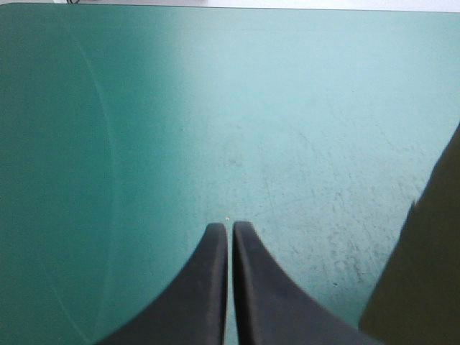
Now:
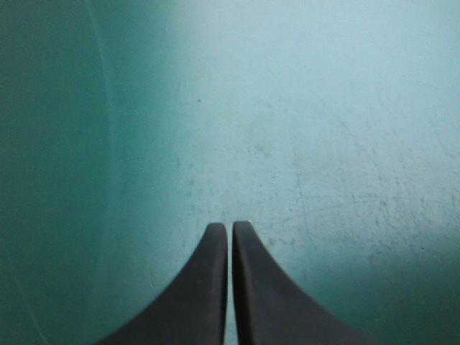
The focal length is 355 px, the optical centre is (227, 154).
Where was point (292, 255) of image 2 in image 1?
[263, 241]
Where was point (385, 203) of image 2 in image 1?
[340, 194]
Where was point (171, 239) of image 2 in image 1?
[164, 237]
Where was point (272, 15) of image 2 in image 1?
[239, 56]
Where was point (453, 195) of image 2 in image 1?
[399, 182]
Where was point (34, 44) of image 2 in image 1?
[50, 102]
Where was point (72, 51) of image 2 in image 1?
[80, 103]
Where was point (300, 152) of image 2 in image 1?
[266, 161]
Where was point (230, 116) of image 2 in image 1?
[207, 139]
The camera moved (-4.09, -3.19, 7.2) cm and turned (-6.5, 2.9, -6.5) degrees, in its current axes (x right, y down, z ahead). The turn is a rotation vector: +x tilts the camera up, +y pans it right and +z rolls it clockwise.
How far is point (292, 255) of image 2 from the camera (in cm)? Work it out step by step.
Same point in image 1: (263, 241)
Lens distortion: small
Without the rotation = (263, 241) rotated by (6.5, -2.9, 6.5) degrees = (237, 202)
Parallax in x = 237 - 292 = -55 px
Pixels from centre = 237 - 227 = 10 px
Depth = (focal length × move right - pixels from centre × move ahead) / parallax = (355 × (-4.09) - 10 × 7.2) / (-55) = (-1451.95 - 72) / (-55) = -1523.95 / (-55) = 27.7 cm
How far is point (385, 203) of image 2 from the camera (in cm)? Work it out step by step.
Same point in image 1: (340, 194)
Lens distortion: small
Without the rotation = (340, 194) rotated by (6.5, -2.9, 6.5) degrees = (317, 165)
Parallax in x = 317 - 385 = -68 px
Pixels from centre = 317 - 227 = 90 px
Depth = (focal length × move right - pixels from centre × move ahead) / parallax = (355 × (-4.09) - 90 × 7.2) / (-68) = (-1451.95 - 648) / (-68) = -2099.95 / (-68) = 30.9 cm
